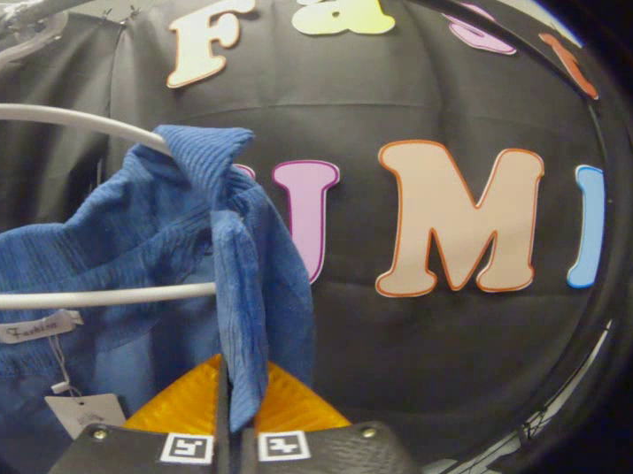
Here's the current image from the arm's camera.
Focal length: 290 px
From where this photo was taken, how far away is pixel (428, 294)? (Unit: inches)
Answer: 19.3 inches
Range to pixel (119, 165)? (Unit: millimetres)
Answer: 588 millimetres
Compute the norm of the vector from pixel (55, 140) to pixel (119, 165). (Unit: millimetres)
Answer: 209 millimetres
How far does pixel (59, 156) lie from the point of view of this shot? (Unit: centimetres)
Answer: 45.7 centimetres
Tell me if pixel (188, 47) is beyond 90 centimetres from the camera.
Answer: no
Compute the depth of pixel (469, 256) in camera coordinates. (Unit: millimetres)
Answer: 459 millimetres
